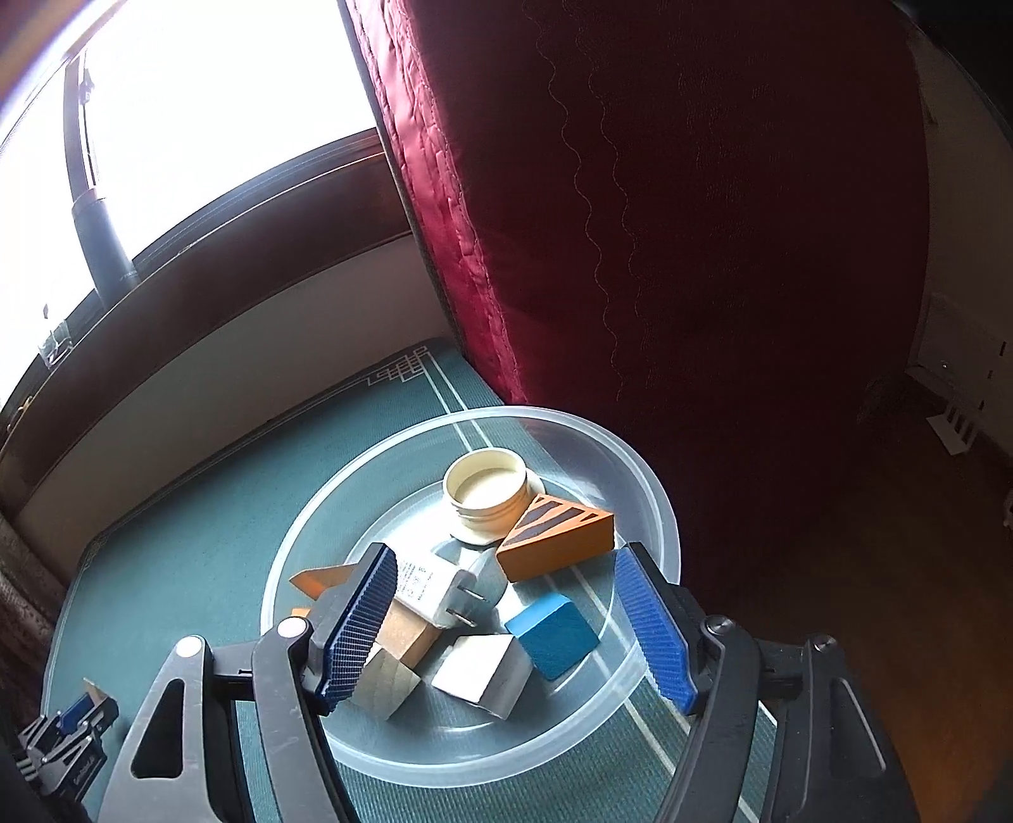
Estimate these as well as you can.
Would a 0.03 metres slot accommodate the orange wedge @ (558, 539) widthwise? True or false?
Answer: False.
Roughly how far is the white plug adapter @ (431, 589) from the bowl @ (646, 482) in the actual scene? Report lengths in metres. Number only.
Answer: 0.115
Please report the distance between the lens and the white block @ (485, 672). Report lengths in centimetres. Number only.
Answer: 12.5
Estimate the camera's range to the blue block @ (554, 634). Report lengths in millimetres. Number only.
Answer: 156
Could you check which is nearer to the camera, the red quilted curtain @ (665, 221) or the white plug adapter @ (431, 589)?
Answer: white plug adapter
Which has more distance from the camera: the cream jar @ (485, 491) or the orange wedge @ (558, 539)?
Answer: cream jar
